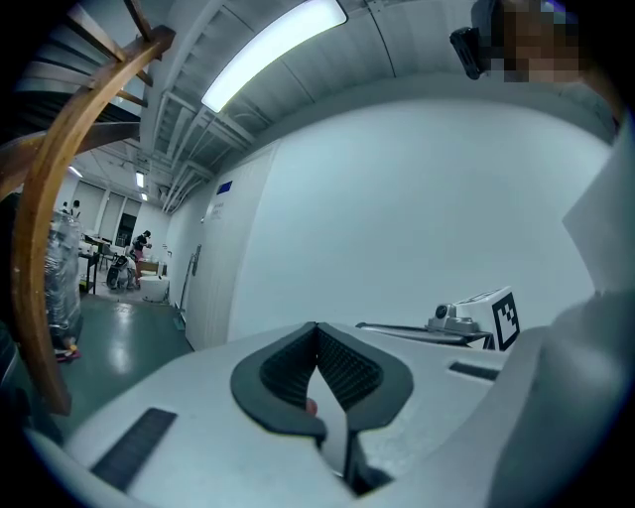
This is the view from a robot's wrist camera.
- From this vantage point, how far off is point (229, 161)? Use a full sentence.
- The photo places point (229, 161) at a depth of 167.7cm.
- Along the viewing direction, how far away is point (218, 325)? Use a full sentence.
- The range from the camera to point (218, 325) is 95.0cm.
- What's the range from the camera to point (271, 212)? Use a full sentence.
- Point (271, 212) sits 87.7cm from the camera.
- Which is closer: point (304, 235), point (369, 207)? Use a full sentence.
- Looking at point (304, 235) and point (369, 207), what sits nearer the lens is point (369, 207).
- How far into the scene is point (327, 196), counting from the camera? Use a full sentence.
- Point (327, 196) has a depth from the camera of 69.0cm.
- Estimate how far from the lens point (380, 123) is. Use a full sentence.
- The estimated depth of point (380, 123) from the camera is 63.0cm.
